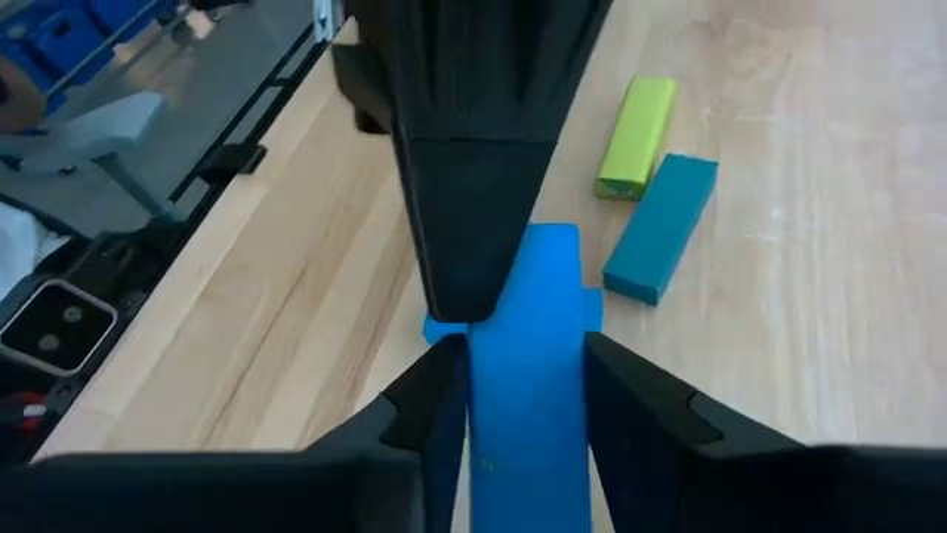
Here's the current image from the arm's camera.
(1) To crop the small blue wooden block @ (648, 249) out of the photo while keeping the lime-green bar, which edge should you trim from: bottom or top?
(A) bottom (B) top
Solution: A
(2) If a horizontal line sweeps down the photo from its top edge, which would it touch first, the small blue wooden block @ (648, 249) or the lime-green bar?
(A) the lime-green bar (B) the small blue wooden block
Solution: A
